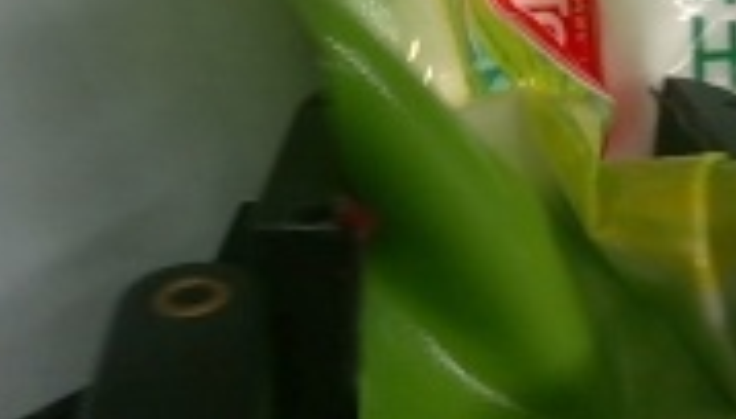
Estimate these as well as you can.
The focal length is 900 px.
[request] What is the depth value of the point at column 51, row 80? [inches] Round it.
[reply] 4 in, roughly.
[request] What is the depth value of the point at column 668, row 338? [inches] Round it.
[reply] 3 in, roughly.
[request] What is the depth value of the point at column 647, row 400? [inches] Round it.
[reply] 3 in, roughly.
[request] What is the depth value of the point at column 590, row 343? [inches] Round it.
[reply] 3 in, roughly.
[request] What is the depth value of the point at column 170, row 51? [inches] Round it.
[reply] 5 in, roughly.
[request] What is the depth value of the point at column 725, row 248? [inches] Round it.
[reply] 3 in, roughly.
